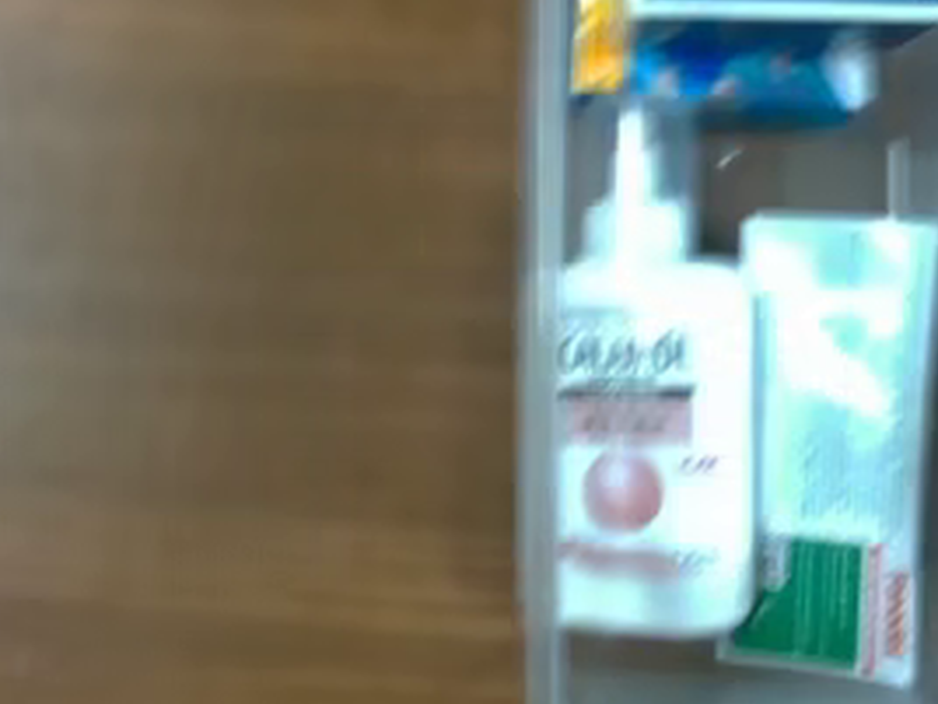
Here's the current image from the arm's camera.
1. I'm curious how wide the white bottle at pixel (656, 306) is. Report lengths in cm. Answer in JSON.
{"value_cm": 4.9}
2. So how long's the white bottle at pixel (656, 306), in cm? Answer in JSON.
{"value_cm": 13.7}
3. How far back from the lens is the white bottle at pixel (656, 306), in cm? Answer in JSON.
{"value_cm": 29.1}
